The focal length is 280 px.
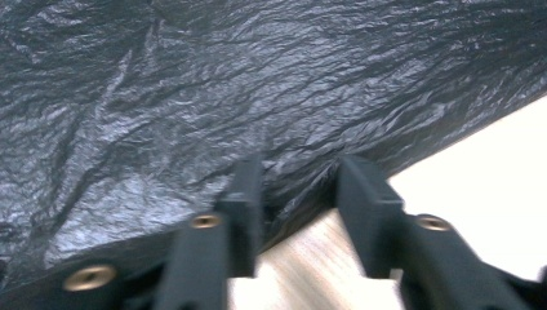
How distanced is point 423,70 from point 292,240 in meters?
0.110

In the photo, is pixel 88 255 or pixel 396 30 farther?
pixel 396 30

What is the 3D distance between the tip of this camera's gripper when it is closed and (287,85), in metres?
0.047

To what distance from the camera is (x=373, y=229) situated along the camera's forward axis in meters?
0.070

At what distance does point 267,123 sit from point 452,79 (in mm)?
91

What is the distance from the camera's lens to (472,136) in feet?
0.365

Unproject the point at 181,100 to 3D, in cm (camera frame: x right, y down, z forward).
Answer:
(-4.4, -2.6, 13.3)

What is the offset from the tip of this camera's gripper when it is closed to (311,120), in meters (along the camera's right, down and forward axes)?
(0.007, -0.021, 0.006)

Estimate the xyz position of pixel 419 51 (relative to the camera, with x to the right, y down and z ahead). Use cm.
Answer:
(8.1, -5.7, 15.3)

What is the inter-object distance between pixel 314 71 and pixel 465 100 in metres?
0.069

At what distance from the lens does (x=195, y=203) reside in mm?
98

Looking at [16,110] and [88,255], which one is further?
[16,110]

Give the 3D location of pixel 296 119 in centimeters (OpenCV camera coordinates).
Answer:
(1.0, -1.5, 12.0)

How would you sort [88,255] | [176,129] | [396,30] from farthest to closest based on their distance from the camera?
[396,30], [176,129], [88,255]

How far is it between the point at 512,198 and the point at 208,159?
0.403ft

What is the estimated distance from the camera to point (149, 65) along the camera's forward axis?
15.1 cm

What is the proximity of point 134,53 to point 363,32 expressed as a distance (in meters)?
0.132

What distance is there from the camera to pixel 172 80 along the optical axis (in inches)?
5.62

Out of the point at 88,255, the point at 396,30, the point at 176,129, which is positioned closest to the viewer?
the point at 88,255

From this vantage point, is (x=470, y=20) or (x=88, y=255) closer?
(x=88, y=255)

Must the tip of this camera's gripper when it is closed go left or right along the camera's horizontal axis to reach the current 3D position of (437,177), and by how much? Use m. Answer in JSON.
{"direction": "right", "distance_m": 0.055}

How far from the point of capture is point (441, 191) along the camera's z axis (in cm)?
11.4

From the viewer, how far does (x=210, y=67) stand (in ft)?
0.490

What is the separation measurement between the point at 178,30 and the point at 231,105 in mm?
75

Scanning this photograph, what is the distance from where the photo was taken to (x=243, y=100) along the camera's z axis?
0.131m

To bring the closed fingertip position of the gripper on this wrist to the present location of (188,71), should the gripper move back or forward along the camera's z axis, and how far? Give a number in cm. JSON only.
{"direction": "forward", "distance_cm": 3.5}

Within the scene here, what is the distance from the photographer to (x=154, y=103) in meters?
0.131
